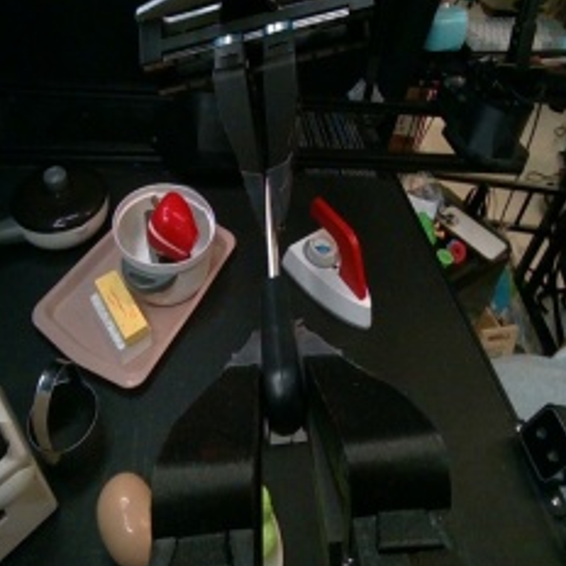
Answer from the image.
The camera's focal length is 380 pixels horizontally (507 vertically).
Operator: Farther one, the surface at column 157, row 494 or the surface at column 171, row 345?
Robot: surface at column 171, row 345
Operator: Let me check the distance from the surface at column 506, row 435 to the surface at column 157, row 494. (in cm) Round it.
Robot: 44
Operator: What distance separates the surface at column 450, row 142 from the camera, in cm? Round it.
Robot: 72
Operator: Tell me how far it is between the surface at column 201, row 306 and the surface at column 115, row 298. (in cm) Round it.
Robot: 10
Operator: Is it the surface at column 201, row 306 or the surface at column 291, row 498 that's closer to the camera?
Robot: surface at column 291, row 498
